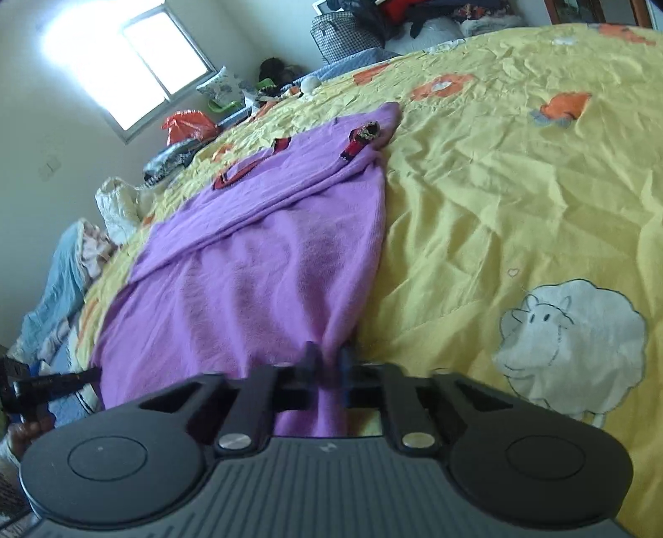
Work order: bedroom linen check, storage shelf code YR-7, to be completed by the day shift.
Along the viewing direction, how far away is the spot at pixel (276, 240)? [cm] approx. 27.6 centimeters
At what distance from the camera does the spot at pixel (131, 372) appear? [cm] approx. 26.0 centimeters
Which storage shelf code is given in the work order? The storage shelf code is YR-7.
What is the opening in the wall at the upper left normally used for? Letting in light and air.
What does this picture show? A dark gripper is in front of a bed with a patterned cover, a piece of purple fabric laid out on it, and assorted belongings around the edges of the room.
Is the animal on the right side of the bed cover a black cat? No, it is a white sheep.
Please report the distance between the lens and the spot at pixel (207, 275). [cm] approx. 30.9 centimeters
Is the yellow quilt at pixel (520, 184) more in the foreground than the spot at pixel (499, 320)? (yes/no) no
